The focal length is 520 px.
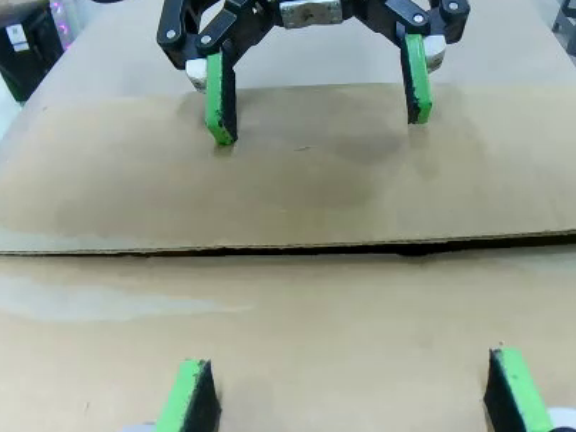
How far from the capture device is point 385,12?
0.757ft

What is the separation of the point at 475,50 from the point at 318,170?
367mm

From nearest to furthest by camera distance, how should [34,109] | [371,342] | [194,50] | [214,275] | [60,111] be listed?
1. [371,342]
2. [214,275]
3. [194,50]
4. [60,111]
5. [34,109]

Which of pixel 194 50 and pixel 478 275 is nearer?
pixel 478 275

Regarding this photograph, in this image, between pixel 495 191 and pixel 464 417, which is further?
pixel 495 191

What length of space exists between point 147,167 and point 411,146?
12.5 cm

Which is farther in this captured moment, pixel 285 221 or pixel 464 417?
pixel 285 221

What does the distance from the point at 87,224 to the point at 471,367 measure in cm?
16.6

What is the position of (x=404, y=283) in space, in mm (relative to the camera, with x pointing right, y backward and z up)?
(42, -183, -24)

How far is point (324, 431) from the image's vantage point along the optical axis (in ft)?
0.46

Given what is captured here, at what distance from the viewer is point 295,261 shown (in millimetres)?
201

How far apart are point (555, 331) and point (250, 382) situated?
101 mm

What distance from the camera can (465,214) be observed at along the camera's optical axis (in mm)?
199

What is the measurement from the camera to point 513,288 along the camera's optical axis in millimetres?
168

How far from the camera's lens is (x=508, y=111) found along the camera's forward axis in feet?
0.82

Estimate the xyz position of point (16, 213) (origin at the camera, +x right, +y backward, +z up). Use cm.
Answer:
(-13.2, -22.7, 0.1)

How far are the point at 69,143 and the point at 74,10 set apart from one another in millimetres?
2078

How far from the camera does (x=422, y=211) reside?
0.666ft

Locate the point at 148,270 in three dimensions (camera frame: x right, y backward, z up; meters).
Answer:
(-0.056, -0.203, -0.022)

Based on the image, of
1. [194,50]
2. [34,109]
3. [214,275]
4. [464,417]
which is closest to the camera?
[464,417]

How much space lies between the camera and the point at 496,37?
0.53 meters

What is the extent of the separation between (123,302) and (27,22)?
75.45 inches

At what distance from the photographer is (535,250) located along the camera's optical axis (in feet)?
0.63
